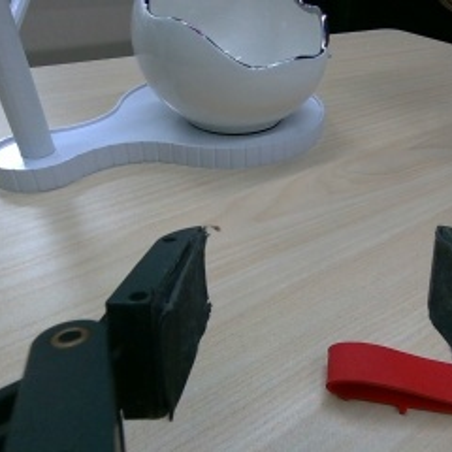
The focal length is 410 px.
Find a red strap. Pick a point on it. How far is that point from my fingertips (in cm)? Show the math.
Where the fingertips would meet: at (321, 253), depth ≈ 11.4 cm
Red strap: at (375, 373), depth ≈ 14.4 cm
Forward = object depth - fingertip depth = 14.4 - 11.4 = 3.0 cm
Right of the fingertips ≈ 2.2 cm
Down from the fingertips ≈ 4.5 cm
Distance = √(forward² + right² + down²) = √(3.0² + 2.2² + 4.5²) = 5.8 cm
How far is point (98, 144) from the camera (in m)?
0.27
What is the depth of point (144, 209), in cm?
23.6
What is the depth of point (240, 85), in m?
0.25
